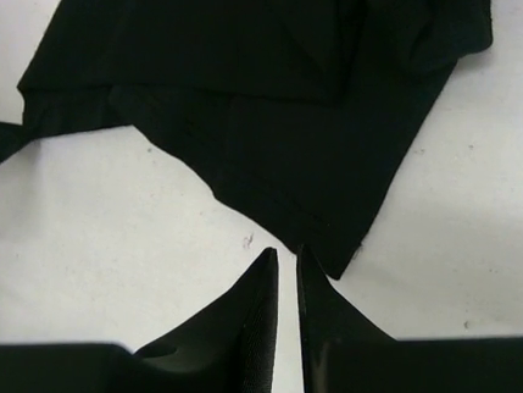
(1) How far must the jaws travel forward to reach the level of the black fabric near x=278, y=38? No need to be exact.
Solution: 0.11 metres
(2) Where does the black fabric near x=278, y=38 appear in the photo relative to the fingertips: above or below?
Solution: above
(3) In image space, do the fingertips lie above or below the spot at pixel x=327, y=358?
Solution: above
